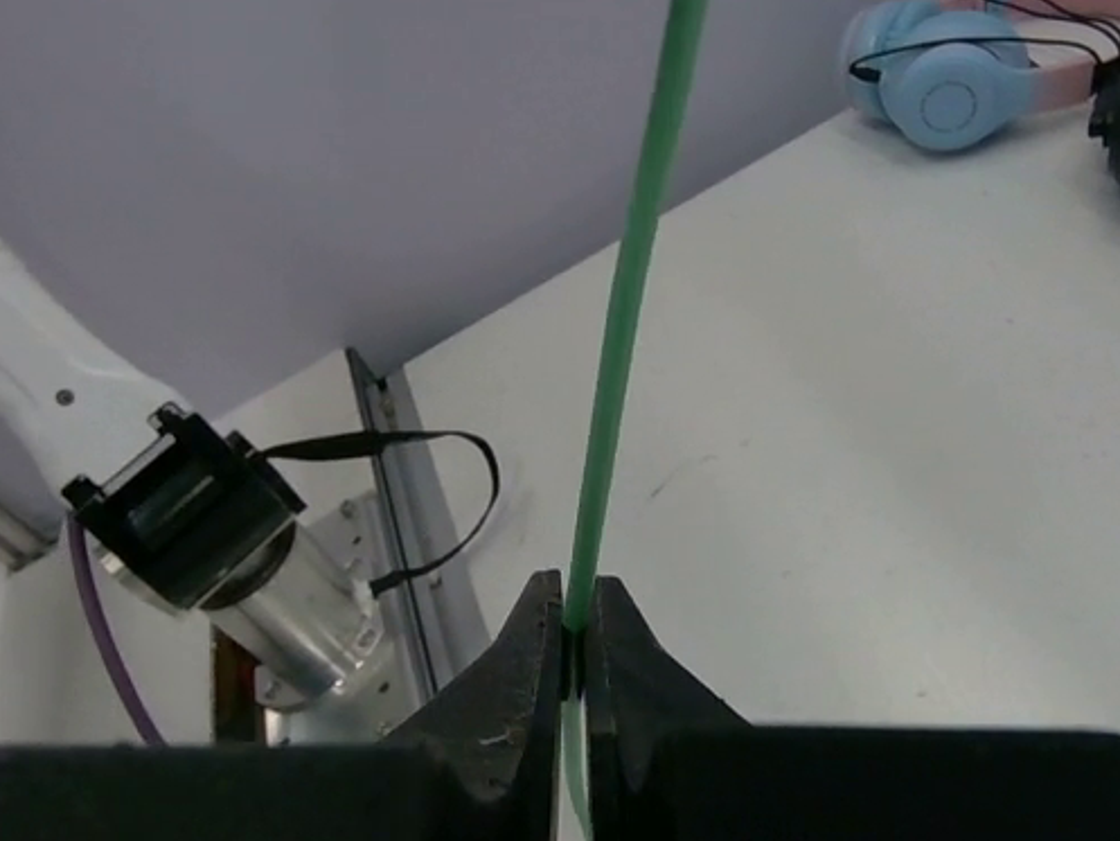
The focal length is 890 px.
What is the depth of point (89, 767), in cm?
3.5
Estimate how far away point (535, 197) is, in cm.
67.8
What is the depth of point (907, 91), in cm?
55.3
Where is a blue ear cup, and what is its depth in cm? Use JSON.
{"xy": [954, 93], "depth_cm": 54.3}
